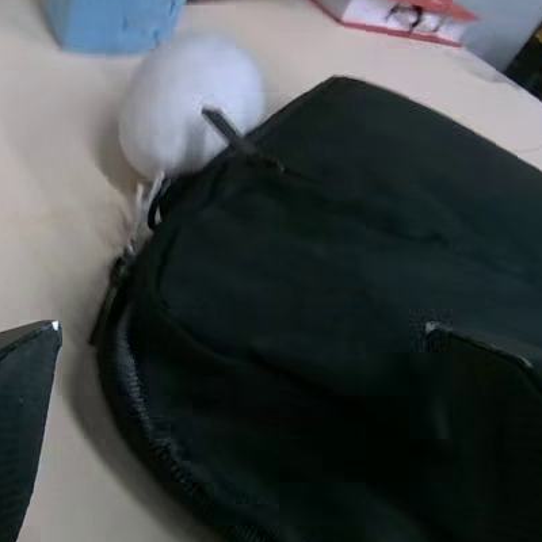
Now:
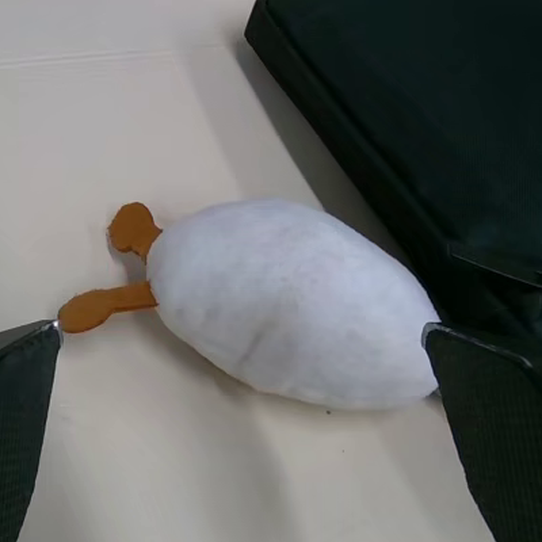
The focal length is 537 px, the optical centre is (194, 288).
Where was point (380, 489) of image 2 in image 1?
out of view
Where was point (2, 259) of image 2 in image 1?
out of view
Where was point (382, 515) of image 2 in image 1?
out of view
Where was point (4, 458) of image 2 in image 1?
on the gripper
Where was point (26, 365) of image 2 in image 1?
on the gripper
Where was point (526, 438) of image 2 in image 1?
on the gripper
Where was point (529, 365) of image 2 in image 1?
on the gripper
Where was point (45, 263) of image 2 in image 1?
out of view
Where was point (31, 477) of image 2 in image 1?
on the gripper
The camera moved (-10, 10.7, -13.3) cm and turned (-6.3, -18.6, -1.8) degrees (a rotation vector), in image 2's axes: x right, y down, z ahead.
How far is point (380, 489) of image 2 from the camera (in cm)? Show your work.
Match in image 1: out of view, so can't triangulate
Depth by eye: about 15.4 cm
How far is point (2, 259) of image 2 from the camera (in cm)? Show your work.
Match in image 1: out of view, so can't triangulate
Depth by eye: about 18.9 cm
